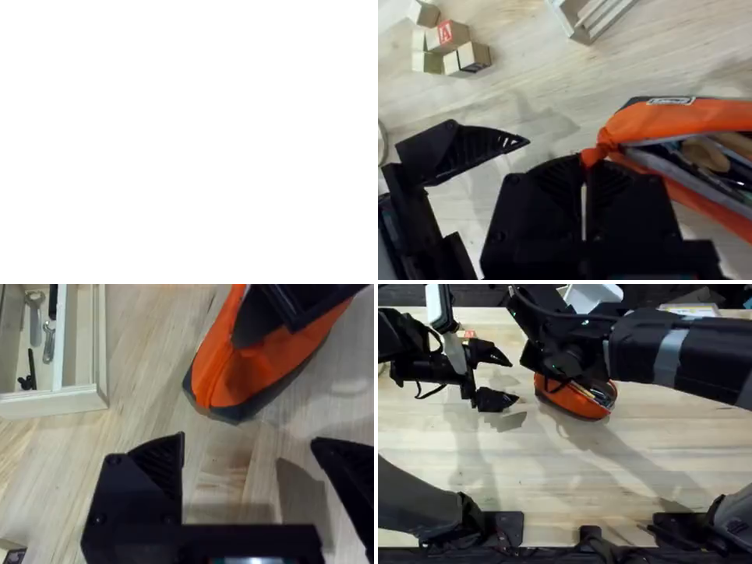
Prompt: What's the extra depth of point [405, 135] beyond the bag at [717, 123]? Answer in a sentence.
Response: From the camera, point [405, 135] is more distant than the bag at [717, 123] by 356 millimetres.

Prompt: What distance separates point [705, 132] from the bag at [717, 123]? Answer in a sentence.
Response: Point [705, 132] and the bag at [717, 123] sit about 9 millimetres from each other.

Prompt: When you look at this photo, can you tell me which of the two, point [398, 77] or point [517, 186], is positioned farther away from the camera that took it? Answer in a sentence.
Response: Of the two, point [398, 77] and point [517, 186], the farther is point [398, 77].

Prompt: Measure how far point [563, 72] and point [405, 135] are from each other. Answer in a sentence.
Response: Taking depth into account, point [563, 72] and point [405, 135] are 358 millimetres apart.

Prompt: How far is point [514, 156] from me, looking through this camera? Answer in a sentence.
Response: The depth of point [514, 156] is 400 millimetres.

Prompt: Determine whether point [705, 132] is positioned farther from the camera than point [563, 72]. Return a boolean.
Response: False

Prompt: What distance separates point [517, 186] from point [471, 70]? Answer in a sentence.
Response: From point [517, 186] to point [471, 70] it is 320 millimetres.

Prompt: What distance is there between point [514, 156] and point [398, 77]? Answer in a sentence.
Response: Point [514, 156] and point [398, 77] are 309 millimetres apart.

